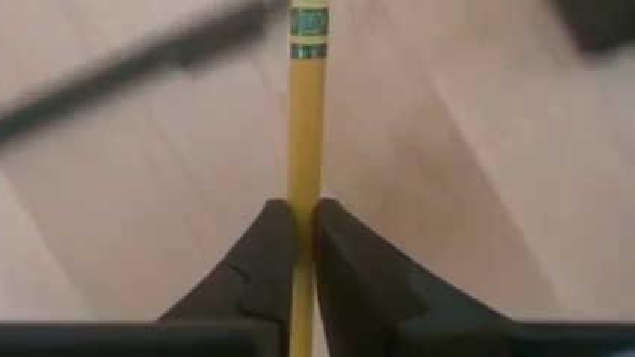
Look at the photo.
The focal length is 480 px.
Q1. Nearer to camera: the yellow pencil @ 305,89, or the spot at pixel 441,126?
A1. The yellow pencil @ 305,89, I think.

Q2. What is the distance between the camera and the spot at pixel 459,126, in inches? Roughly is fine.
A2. It's roughly 6 inches from the lens.

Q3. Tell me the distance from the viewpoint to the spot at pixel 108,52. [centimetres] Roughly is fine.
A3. About 15 centimetres from the camera.

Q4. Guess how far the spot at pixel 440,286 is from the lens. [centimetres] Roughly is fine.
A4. I'd say 7 centimetres.

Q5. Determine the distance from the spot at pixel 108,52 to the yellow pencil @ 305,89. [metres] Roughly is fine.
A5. Around 0.09 metres, point to point.

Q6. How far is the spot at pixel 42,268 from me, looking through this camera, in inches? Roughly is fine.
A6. Somewhere near 6 inches.

